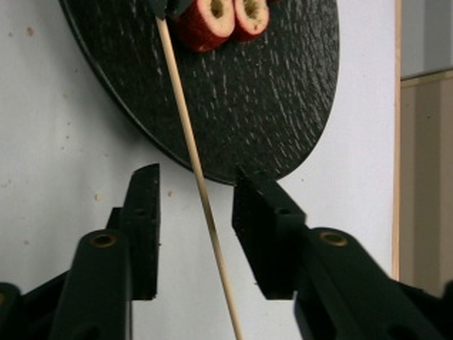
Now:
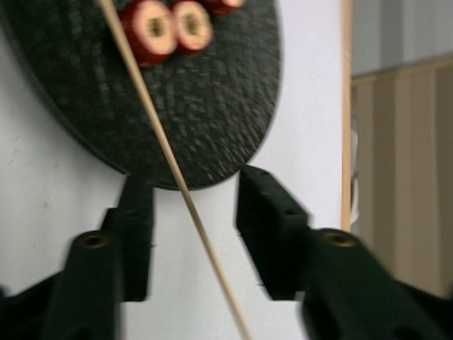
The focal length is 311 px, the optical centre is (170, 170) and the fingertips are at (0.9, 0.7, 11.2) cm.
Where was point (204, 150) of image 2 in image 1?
[259, 144]
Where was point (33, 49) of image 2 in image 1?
[92, 24]
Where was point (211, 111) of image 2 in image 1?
[264, 103]
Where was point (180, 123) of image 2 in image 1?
[233, 114]
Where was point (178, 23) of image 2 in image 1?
[237, 5]
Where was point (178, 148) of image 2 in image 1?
[232, 141]
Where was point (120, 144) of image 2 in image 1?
[176, 132]
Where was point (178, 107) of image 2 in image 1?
[233, 97]
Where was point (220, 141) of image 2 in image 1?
[274, 135]
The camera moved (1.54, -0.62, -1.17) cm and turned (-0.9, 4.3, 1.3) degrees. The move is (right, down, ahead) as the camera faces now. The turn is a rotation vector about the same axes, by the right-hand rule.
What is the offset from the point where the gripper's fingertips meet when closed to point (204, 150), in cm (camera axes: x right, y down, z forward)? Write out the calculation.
Same point in image 1: (259, 144)
Lens distortion: small
With the camera's turn undone = (259, 144) rotated by (0.9, -4.3, -1.3) degrees = (234, 138)
Shift in x = 234 − 204 = 30 px
Pixels from centre = 234 − 170 = 64 px
Depth = (focal length × move right − pixels from centre × move ahead) / shift = (311 × 1.54 − 64 × (-1.17)) / 30 = (478.94 − (-74.88)) / 30 = 553.82 / 30 = 18.5 cm
Right of the camera = (x − centre x) × depth / focal length = (204 − 170) × 18.5 / 311 = 2.0 cm
Down from the camera = (y − centre y) × depth / focal length = (150 − 170) × 18.5 / 311 = -1.2 cm
From the fingertips = (right, down, depth) − fingertips = (2.0, -1.2, 18.5) − (0.9, 0.7, 11.2) = (1.1, -1.9, 7.3) cm
Is that point where the fingertips would close? no
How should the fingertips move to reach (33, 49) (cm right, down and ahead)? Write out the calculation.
Same point in image 1: (92, 24)
Lens distortion: small
With the camera's turn undone = (92, 24) rotated by (0.9, -4.3, -1.3) degrees = (62, 17)
Shift in y = 17 − 49 = -32 px
Pixels from centre = 17 − 170 = -153 px
Depth = (focal length × move down − pixels from centre × move ahead) / shift = (311 × (-0.62) − (-153) × (-1.17)) / (-32) = (-192.82 − 179.01) / (-32) = -371.83 / (-32) = 11.6 cm
Right of the camera = (x − centre x) × depth / focal length = (33 − 170) × 11.6 / 311 = -5.1 cm
Down from the camera = (y − centre y) × depth / focal length = (49 − 170) × 11.6 / 311 = -4.5 cm
From the fingertips = (right, down, depth) − fingertips = (-5.1, -4.5, 11.6) − (0.9, 0.7, 11.2) = (-6.0, -5.2, 0.4) cm
Is that point where the fingertips would close? no
